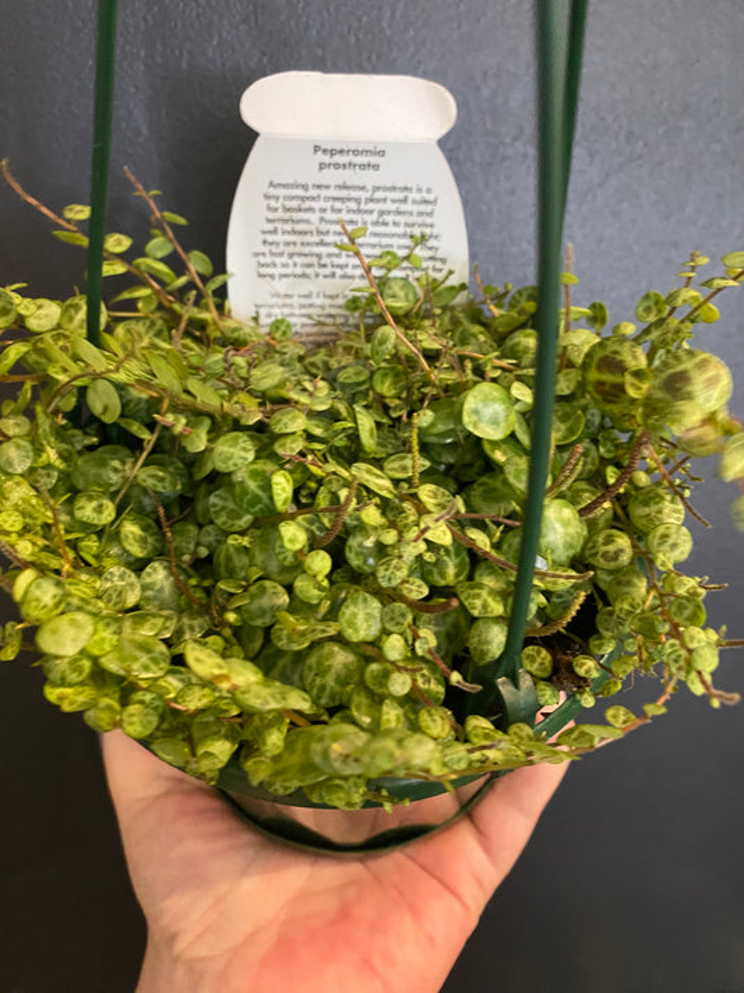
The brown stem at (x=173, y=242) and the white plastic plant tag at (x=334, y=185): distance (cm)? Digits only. 4.9
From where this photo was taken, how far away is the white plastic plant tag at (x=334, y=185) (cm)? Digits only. 24.4
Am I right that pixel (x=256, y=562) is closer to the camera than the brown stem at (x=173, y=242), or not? Yes
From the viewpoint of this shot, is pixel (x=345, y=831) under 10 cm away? No
